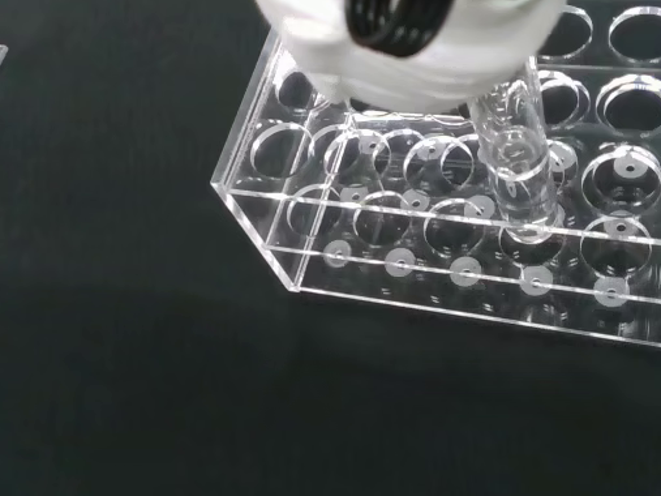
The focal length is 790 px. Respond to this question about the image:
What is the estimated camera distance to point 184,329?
299mm

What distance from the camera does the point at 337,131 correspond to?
30.0cm

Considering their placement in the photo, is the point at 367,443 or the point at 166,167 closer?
the point at 367,443

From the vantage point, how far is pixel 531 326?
0.867 ft

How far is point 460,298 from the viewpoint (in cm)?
27.5

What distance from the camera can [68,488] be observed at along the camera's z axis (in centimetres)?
28.1

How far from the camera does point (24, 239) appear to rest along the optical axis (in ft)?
1.116

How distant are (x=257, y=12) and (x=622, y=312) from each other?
0.212 metres

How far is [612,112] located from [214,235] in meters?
0.156

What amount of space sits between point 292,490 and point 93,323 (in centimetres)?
10.7

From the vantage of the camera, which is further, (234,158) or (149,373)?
(149,373)

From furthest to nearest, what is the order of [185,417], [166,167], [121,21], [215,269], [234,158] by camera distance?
[121,21] → [166,167] → [215,269] → [185,417] → [234,158]

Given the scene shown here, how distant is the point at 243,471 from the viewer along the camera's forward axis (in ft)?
0.878

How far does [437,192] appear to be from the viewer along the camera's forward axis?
0.288 m

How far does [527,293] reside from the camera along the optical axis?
0.882ft

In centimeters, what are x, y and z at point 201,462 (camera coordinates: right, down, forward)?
(-4.4, 7.3, 27.3)

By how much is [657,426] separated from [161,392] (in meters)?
0.167

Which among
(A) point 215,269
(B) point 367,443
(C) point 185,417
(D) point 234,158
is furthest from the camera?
(A) point 215,269

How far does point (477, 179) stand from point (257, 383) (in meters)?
0.107

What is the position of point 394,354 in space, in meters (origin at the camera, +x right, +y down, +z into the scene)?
(0.022, 0.037, 0.273)

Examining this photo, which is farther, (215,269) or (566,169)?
(215,269)

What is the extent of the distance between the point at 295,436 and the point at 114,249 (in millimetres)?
114

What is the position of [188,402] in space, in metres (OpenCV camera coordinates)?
(-0.050, 0.055, 0.285)
